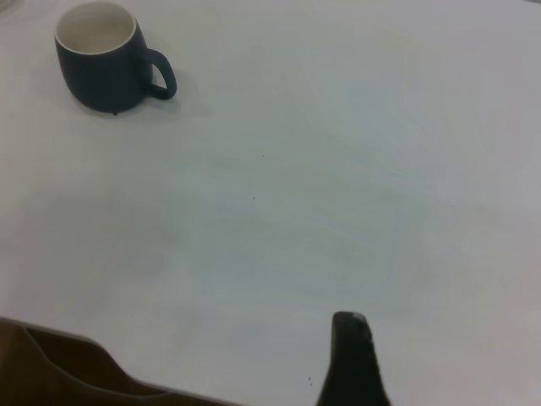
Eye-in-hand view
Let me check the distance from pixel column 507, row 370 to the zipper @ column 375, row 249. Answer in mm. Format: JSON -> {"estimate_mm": null}
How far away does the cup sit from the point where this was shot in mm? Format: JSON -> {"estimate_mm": 502}
